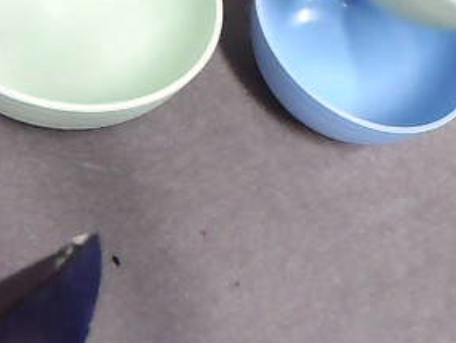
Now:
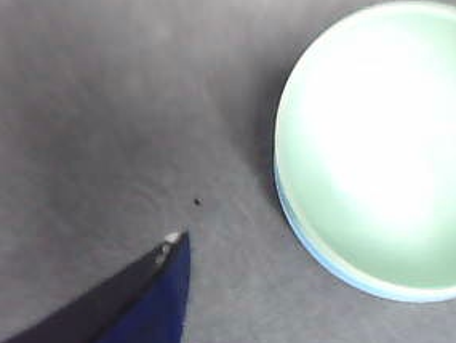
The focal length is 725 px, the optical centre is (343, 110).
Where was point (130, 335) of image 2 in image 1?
on the gripper
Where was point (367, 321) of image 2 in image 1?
[304, 179]
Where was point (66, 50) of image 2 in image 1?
out of view
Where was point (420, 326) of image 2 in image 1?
[352, 193]
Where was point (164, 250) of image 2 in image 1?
on the gripper
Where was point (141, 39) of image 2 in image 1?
out of view
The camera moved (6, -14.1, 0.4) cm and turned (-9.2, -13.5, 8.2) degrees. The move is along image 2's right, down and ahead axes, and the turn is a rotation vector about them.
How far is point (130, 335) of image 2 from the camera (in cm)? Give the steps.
Match in image 1: it moves with the camera, so can't triangulate
Depth by eye ≈ 10.1 cm
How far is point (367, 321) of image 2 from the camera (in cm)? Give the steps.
Match in image 1: (304, 179)
Lens distortion: small
Corrected for the turn = (304, 179) rotated by (9.2, 13.5, -8.2) degrees = (478, 55)
Disparity in y = 55 − 321 = -266 px
Pixels from centre = 55 − 110 = -55 px
Depth = (focal length × move down − pixels from centre × move ahead) ÷ disparity = (725 × (-14.1) − (-55) × 0.4) ÷ (-266) = (-10222.5 − (-22)) ÷ (-266) = -10200.5 ÷ (-266) = 38.3 cm
